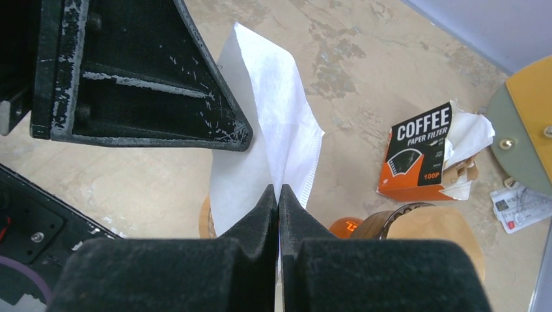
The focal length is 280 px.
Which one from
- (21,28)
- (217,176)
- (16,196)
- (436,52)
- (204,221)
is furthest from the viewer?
(436,52)

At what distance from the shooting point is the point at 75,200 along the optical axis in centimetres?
41.3

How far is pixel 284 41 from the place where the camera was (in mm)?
544

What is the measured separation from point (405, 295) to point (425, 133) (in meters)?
0.476

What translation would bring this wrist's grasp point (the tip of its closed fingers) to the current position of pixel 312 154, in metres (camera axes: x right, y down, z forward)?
(0.020, -0.019, 0.022)

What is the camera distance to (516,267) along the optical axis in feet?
1.738

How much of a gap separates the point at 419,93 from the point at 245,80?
54.3cm

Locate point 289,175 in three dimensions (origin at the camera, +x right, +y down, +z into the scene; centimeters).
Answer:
(0.4, 0.8, 15.4)

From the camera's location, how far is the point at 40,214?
38.9 cm

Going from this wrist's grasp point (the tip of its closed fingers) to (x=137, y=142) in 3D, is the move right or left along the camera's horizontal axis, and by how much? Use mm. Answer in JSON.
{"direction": "left", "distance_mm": 54}

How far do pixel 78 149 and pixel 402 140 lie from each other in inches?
20.87

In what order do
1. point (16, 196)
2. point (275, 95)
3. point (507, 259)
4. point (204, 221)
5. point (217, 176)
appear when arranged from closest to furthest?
1. point (275, 95)
2. point (217, 176)
3. point (204, 221)
4. point (16, 196)
5. point (507, 259)

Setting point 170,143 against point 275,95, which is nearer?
point 170,143

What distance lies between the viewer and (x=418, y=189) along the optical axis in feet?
1.386

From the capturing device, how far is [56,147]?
0.424 meters

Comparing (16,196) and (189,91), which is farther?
(16,196)

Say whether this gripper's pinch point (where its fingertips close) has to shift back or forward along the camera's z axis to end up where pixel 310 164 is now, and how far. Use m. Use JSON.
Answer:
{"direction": "forward", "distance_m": 0.023}

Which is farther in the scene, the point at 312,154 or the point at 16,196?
the point at 16,196

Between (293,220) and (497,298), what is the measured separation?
2.013 feet

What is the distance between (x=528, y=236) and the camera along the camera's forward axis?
0.550 meters

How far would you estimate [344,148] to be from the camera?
51.5 centimetres

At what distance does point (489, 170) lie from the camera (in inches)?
22.33

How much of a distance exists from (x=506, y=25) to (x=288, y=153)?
0.705 metres

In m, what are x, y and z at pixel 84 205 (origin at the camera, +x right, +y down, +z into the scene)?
(-0.291, 0.067, 0.413)

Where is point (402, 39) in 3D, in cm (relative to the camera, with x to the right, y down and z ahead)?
(26.0, -26.1, 60.2)

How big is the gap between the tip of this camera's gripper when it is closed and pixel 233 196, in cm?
2.6

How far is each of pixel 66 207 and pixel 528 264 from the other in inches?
32.04
